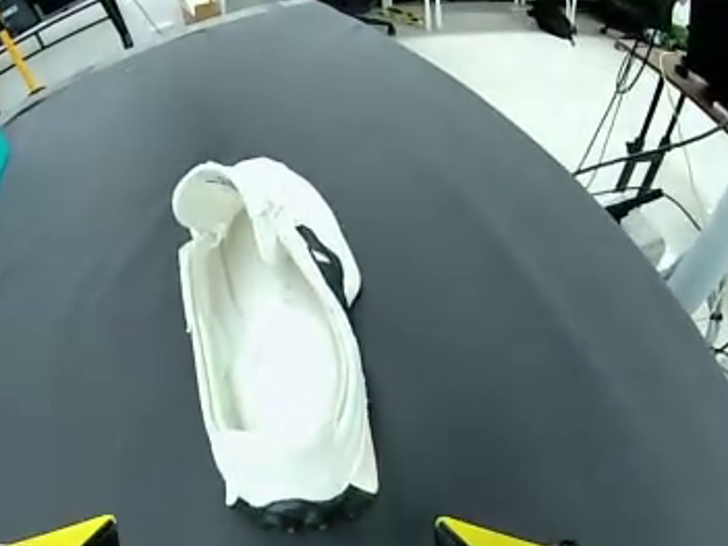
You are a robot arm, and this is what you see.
the camera and the surface at (x=509, y=480) less than 19 inches apart?
=> Yes
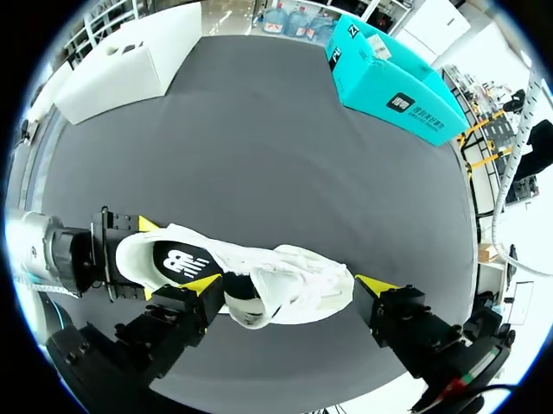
the camera and the surface at (x=219, y=323) less than 16 inches apart?
=> Yes
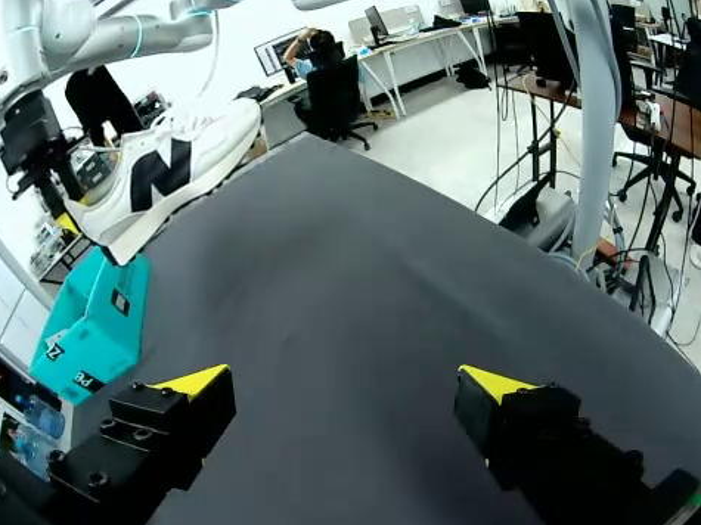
the camera and the sneaker at (x=164, y=173) less than 30 inches apart?
=> Yes
